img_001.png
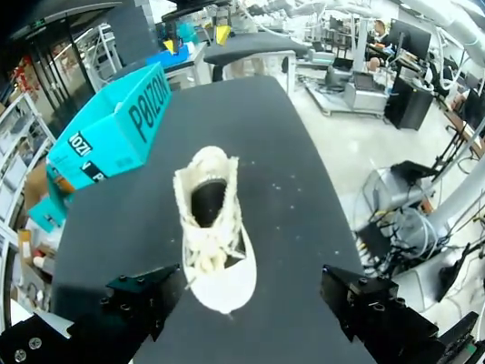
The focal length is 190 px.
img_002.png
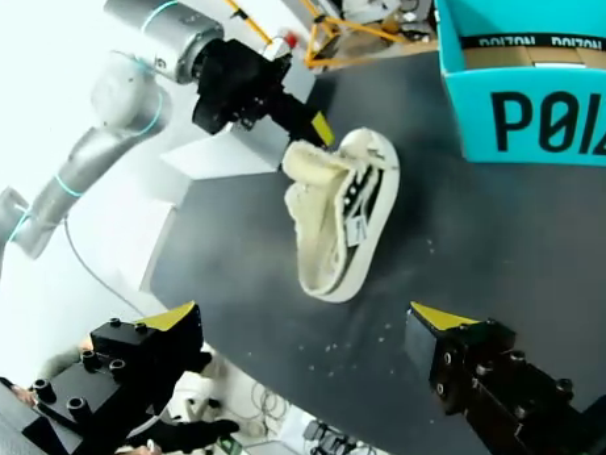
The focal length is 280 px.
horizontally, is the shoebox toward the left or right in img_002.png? right
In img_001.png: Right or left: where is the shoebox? left
